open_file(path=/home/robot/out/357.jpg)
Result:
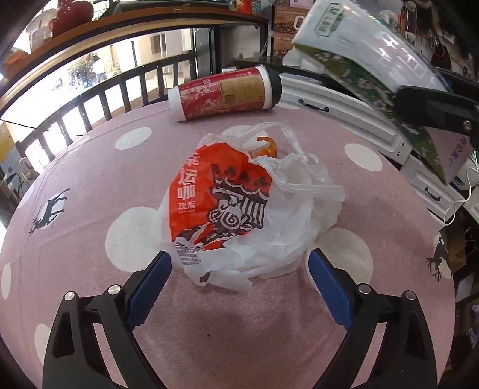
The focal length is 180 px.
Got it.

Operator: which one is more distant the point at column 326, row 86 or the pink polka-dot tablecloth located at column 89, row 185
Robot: point at column 326, row 86
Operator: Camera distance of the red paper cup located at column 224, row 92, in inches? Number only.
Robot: 9.6
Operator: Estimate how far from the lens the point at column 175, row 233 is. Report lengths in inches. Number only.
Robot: 5.2
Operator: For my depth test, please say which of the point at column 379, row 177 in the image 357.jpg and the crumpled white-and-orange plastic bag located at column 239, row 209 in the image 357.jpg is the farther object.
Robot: point at column 379, row 177 in the image 357.jpg
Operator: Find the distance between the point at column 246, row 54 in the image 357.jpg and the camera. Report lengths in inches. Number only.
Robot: 36.2
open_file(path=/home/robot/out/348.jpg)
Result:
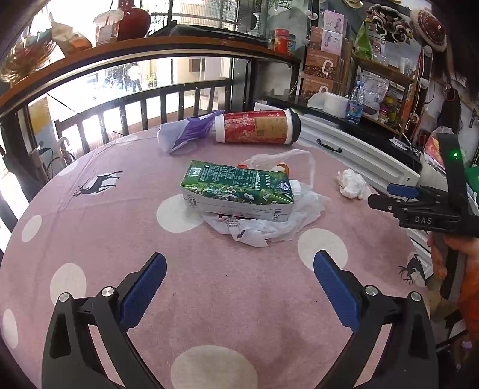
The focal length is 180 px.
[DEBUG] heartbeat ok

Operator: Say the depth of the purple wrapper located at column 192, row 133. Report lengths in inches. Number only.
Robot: 13.6
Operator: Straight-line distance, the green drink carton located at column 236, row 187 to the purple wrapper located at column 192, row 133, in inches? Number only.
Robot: 8.8
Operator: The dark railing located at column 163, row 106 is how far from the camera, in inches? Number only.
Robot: 39.8
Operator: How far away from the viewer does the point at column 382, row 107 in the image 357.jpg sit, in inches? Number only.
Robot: 2.6
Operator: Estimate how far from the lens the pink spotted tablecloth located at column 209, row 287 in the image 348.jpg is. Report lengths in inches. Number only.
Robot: 6.3
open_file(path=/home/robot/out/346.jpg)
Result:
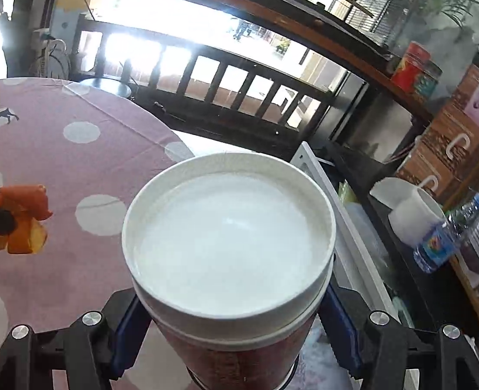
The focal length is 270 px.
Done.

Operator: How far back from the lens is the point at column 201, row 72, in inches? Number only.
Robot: 44.4
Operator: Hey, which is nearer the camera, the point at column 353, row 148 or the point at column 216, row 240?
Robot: point at column 216, row 240
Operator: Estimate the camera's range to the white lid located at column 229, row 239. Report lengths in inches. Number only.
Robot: 3.3
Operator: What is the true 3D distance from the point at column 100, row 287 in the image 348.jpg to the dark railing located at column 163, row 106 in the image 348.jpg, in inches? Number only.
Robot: 46.4
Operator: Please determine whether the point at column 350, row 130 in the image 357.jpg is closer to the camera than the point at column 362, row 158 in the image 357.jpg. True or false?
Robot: False.
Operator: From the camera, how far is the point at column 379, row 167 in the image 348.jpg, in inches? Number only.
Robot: 20.8
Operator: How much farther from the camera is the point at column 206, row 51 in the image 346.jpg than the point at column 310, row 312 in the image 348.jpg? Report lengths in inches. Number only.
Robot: 35.1
